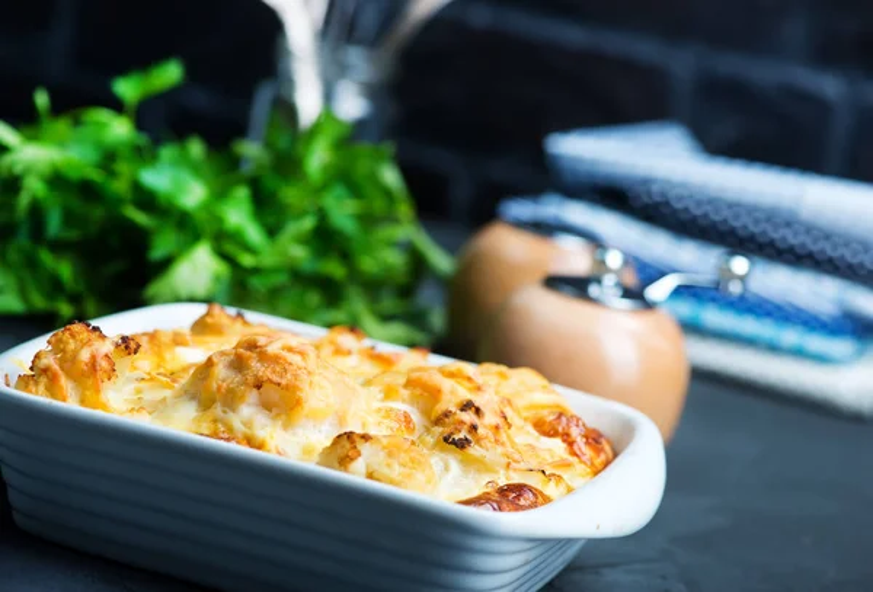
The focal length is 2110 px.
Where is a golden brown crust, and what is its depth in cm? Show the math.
Pixel: (335, 406)
Edges: (38, 354), (610, 458)
Size in the image = sqrt((610 - 38)^2 + (458 - 354)^2) = 581 px
Real size ≈ 19.0 cm
Distance = focal length * real size / size in the image = 2110 * 19.0 / 581 = 69.0 cm
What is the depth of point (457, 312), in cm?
96.3
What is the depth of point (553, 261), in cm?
93.9
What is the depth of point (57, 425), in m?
0.671
